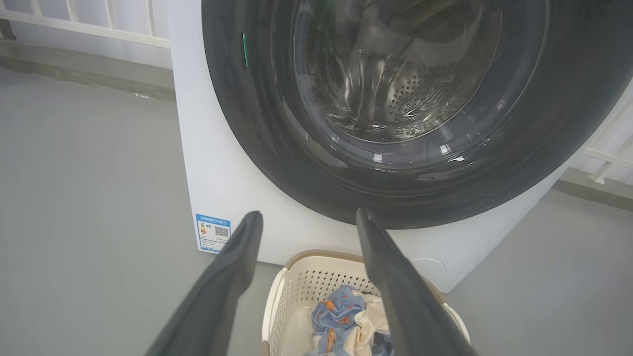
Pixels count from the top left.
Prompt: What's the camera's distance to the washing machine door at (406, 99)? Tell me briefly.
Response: From the viewpoint of this photo, the washing machine door at (406, 99) is 35.4 centimetres away.

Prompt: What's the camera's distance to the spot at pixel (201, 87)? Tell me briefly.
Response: From the viewpoint of this photo, the spot at pixel (201, 87) is 30.7 centimetres away.

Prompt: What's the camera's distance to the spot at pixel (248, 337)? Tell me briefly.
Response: From the viewpoint of this photo, the spot at pixel (248, 337) is 42.1 centimetres away.

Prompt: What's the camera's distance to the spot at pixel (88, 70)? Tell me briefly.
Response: From the viewpoint of this photo, the spot at pixel (88, 70) is 92.8 centimetres away.

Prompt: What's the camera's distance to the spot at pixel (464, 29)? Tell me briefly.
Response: From the viewpoint of this photo, the spot at pixel (464, 29) is 29.1 centimetres away.

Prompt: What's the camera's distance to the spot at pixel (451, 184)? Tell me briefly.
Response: From the viewpoint of this photo, the spot at pixel (451, 184) is 35.2 centimetres away.

